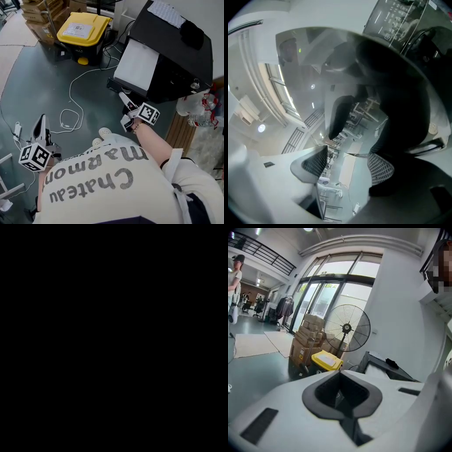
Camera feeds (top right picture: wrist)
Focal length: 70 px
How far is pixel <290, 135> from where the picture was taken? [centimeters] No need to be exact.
around 442 centimeters

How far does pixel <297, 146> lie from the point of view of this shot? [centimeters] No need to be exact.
around 394 centimeters

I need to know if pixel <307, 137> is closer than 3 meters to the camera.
no

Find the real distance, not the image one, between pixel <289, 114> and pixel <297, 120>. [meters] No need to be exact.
around 0.86 meters

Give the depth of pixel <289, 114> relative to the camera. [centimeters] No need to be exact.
around 433 centimeters

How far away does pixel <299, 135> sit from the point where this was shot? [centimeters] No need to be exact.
around 467 centimeters

